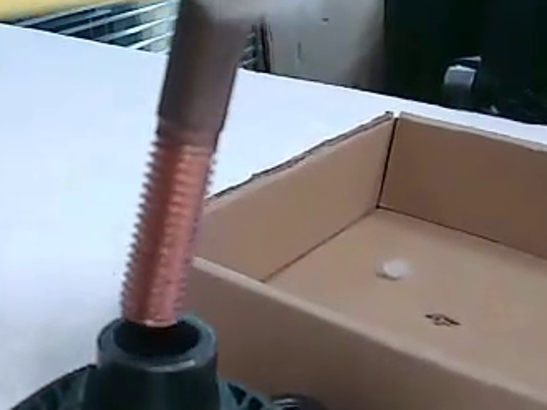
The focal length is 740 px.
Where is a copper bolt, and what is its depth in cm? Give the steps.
Pixel: (208, 45)
Edge pixels: (150, 326), (214, 17)
Apparent span = √((214 - 150)² + (326 - 17)²) = 316 px
True span ≈ 4.6 cm
Depth = focal length · true span / apparent span = 740 · 4.6 / 316 = 10.8 cm
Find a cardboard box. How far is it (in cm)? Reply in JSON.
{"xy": [503, 357], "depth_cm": 23.2}
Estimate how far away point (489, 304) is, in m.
0.256
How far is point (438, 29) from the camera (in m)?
1.382
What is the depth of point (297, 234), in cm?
27.4
